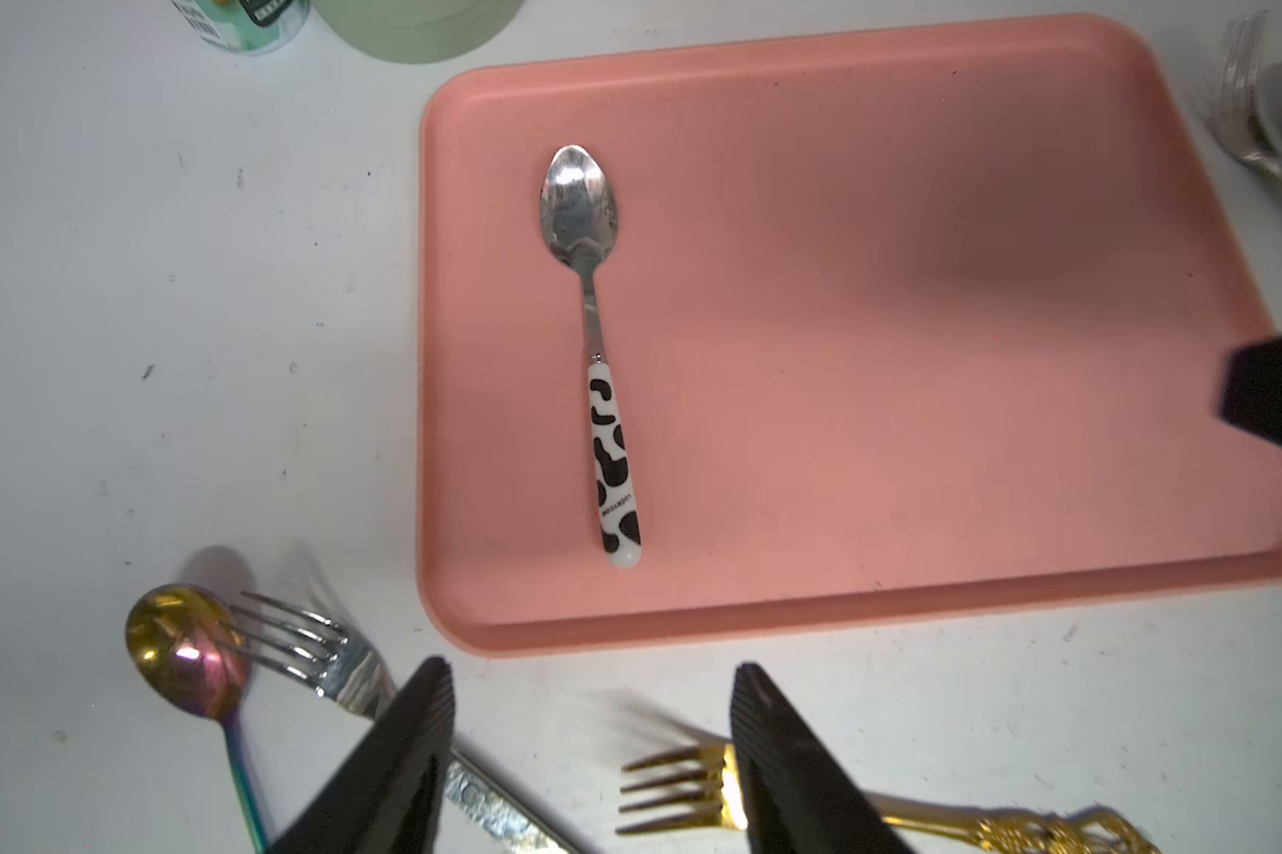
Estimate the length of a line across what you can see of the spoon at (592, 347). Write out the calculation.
Physical size ≈ 19.0 cm
Opposite edges: (572, 145), (614, 565)
Size in pixels = √((614 - 572)² + (565 - 145)²) = 422 px
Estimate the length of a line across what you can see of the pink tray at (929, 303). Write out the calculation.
Physical size ≈ 27.9 cm
Opposite edges: (822, 36), (877, 619)
Size in pixels = √((877 - 822)² + (619 - 36)²) = 586 px
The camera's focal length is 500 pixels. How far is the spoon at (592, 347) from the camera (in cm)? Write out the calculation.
Depth = focal length × physical size / size in pixels = 500 × 19.0 / 422 = 22.5 cm
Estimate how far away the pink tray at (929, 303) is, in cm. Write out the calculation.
Depth = focal length × physical size / size in pixels = 500 × 27.9 / 586 = 23.8 cm
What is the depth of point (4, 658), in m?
0.211
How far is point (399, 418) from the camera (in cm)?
23.2
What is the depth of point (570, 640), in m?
0.206
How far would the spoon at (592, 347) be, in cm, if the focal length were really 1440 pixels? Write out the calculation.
Depth = focal length × physical size / size in pixels = 1440 × 19.0 / 422 = 64.8 cm
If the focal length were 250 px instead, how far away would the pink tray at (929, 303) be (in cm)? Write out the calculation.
Depth = focal length × physical size / size in pixels = 250 × 27.9 / 586 = 11.9 cm
